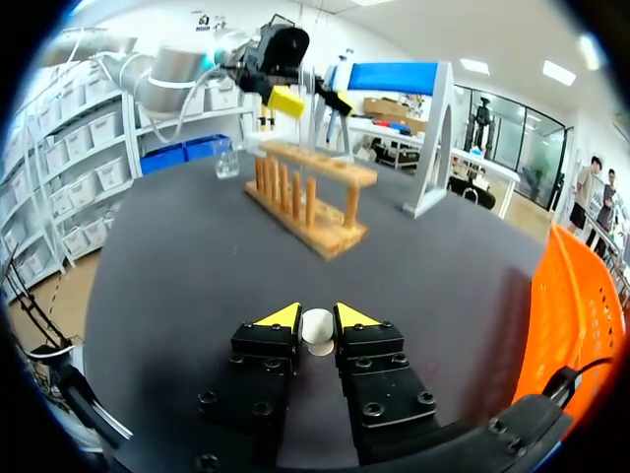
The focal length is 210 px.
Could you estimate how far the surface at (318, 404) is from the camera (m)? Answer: ~0.100 m
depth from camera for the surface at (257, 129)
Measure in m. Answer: ~1.736 m
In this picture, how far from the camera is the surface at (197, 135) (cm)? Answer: ~182.2 cm
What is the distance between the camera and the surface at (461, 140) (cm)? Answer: ~425.1 cm
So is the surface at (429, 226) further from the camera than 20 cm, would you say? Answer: Yes
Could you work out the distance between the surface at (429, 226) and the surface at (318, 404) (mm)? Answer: ~284 mm
